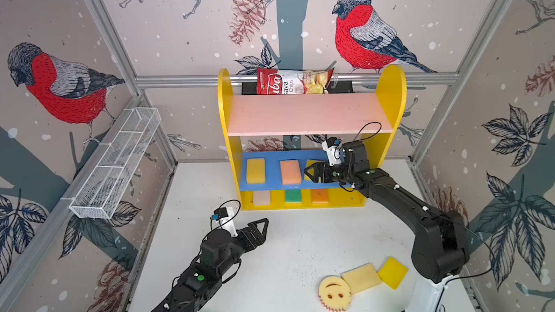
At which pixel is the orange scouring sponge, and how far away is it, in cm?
(319, 196), 106.2 cm
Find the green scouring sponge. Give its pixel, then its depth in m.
(292, 196), 1.067 m
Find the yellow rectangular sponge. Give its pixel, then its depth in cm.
(256, 170), 97.6 cm
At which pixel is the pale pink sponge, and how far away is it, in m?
(261, 197), 1.048 m
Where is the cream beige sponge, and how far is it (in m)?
(362, 277), 0.858 m
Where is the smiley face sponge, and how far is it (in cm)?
(335, 293), 81.4 cm
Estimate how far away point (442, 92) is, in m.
1.000
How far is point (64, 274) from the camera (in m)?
0.663
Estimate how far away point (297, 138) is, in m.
1.199
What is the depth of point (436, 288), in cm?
54.9
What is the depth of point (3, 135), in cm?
53.2
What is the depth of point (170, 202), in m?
1.094
